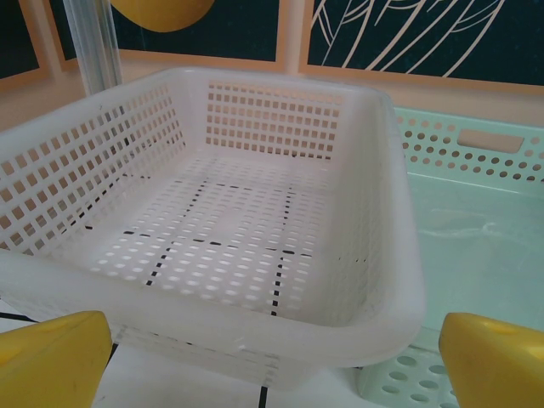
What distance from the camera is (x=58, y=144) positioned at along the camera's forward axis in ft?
0.871

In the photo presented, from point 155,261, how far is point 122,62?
324mm

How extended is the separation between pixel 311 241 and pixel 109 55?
0.373m

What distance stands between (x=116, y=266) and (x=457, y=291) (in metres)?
0.276

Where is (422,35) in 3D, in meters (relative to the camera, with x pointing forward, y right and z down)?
(0.402, 0.183, -0.206)

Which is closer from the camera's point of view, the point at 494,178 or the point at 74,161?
the point at 74,161

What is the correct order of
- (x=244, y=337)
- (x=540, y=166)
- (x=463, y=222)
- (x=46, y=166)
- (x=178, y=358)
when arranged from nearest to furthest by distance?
(x=244, y=337), (x=178, y=358), (x=46, y=166), (x=463, y=222), (x=540, y=166)

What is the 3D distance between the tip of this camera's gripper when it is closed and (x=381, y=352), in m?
0.049

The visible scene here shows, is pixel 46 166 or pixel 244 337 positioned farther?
pixel 46 166

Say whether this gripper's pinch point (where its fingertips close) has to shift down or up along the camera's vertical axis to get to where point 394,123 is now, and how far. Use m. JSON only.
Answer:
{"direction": "up", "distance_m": 0.104}

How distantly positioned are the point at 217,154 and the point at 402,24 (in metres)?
0.277

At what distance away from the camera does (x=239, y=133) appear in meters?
0.430

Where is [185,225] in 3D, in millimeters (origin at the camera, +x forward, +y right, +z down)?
(318, -80, 19)

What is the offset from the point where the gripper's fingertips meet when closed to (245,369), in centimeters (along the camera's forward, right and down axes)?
(9.1, -1.5, 5.6)

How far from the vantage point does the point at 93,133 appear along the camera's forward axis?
0.294 m

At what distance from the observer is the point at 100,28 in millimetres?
428

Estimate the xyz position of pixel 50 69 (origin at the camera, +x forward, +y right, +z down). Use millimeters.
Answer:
(383, -253, -157)

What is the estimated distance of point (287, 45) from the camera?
0.427 meters

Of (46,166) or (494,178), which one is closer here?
(46,166)

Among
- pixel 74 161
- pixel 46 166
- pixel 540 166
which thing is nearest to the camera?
pixel 46 166

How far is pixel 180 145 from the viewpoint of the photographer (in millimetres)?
426

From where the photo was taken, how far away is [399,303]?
0.428 ft

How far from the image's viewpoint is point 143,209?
0.341 meters

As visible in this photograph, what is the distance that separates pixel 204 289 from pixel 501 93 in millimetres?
438

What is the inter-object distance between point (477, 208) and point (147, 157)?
1.217 feet

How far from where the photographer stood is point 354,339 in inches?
4.77

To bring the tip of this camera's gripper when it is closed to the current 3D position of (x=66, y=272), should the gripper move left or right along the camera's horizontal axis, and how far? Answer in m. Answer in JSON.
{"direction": "left", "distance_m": 0.093}
